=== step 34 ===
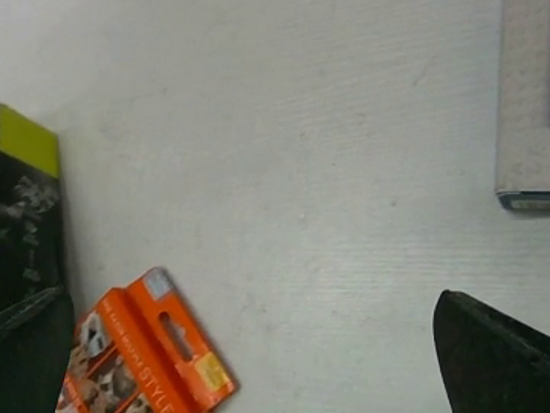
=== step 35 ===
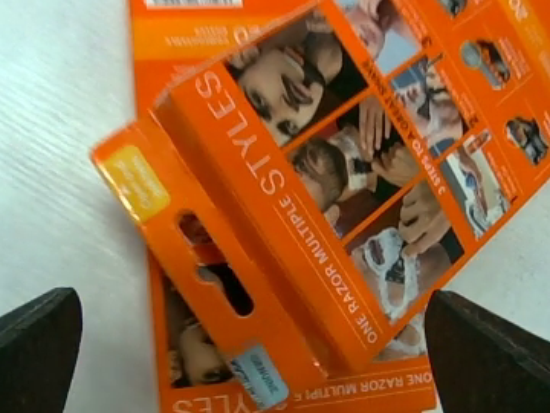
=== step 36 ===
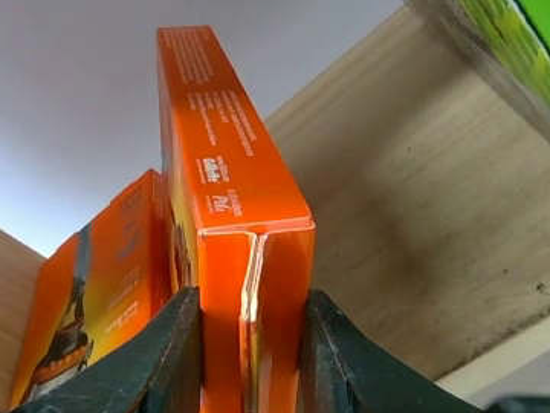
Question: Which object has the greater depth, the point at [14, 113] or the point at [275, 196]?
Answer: point at [14, 113]

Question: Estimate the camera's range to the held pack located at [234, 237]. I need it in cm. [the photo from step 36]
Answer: 12.1

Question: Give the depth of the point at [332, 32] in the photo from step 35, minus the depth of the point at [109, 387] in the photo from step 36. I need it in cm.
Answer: 10.5

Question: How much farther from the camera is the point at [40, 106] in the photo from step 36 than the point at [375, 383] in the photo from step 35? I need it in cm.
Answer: 17.3

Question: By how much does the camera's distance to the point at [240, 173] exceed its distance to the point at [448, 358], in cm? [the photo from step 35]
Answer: 3.7

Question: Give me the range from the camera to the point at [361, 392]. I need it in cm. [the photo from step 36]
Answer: 8.1

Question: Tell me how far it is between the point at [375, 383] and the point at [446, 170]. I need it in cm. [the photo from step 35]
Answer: 7.7

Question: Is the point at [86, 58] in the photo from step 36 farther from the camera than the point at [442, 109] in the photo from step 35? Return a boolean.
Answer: true

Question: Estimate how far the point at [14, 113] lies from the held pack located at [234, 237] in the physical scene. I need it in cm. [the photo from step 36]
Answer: 31.6

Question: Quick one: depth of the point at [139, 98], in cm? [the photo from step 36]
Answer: 38.9

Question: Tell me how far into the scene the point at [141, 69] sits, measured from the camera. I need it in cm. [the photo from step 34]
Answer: 43.7

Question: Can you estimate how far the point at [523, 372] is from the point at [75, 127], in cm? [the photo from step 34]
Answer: 41.4

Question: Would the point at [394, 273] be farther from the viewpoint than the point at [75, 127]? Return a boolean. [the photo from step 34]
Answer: false

